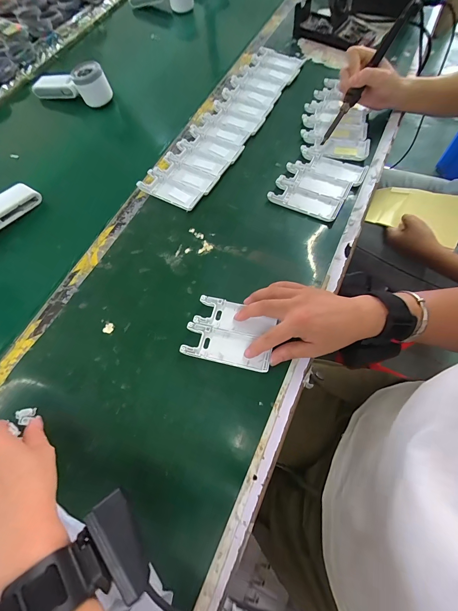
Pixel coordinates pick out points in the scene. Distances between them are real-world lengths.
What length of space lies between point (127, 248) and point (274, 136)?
0.33m

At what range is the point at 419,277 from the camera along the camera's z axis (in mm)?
556

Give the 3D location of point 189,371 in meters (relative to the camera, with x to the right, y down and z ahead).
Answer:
(-0.047, 0.077, 0.335)

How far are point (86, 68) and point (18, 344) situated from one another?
54.6 centimetres

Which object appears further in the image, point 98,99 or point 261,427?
point 98,99

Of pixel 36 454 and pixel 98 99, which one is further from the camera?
pixel 98 99

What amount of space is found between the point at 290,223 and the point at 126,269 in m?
0.25

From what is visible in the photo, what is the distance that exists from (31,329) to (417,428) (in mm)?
443

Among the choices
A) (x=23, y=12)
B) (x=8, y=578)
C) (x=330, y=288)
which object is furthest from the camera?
(x=23, y=12)

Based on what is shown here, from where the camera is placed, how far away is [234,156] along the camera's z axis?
18.90 inches

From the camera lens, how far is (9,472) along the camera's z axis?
22.5 cm

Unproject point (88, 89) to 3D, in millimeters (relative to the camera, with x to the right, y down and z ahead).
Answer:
(-277, -427, 567)

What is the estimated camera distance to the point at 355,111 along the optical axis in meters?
0.50

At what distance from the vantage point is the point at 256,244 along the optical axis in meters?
0.41

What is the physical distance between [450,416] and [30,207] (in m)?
0.61

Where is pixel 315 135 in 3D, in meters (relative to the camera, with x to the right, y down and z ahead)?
(0.148, -0.290, 0.489)

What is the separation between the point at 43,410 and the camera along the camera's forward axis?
0.33 meters

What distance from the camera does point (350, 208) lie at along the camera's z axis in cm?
42.4

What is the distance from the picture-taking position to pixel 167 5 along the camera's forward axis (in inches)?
30.25

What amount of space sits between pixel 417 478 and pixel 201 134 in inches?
21.93

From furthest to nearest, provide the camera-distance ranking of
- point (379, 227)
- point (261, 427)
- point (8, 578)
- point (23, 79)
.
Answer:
point (23, 79) > point (379, 227) > point (261, 427) > point (8, 578)

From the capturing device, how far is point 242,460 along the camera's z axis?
299mm

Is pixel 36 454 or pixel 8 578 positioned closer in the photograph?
pixel 8 578
